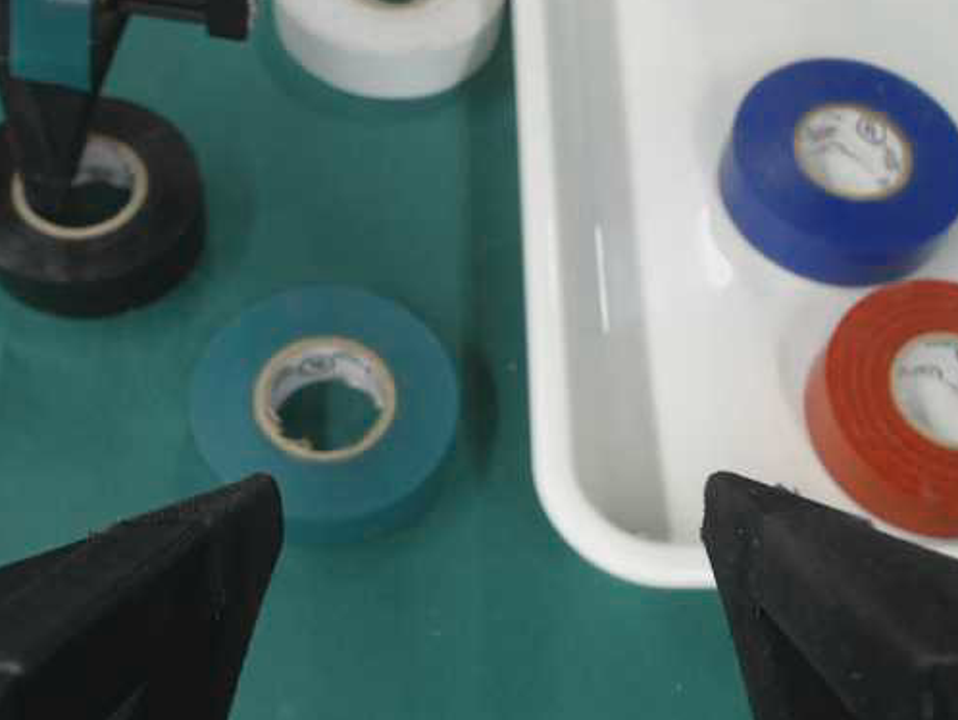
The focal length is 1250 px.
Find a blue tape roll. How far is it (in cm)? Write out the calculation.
Location: (845, 162)
Edge pixels: (736, 119), (949, 226)
Size in the image = √((949 − 736)² + (226 − 119)²) = 238 px
Actual size ≈ 7.2 cm
Distance = focal length × actual size / size in the image = 1250 × 7.2 / 238 = 37.8 cm
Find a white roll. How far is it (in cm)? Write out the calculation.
Location: (370, 45)
Edge pixels: (283, 43), (495, 43)
Size in the image = 495 − 283 = 212 px
Actual size ≈ 6.8 cm
Distance = focal length × actual size / size in the image = 1250 × 6.8 / 212 = 40.1 cm
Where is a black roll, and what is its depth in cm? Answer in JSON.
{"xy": [114, 266], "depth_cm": 33.6}
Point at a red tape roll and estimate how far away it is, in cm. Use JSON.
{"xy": [943, 403], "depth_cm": 36.1}
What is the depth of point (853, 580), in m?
0.108
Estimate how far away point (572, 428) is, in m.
0.306
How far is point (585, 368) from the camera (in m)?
0.354
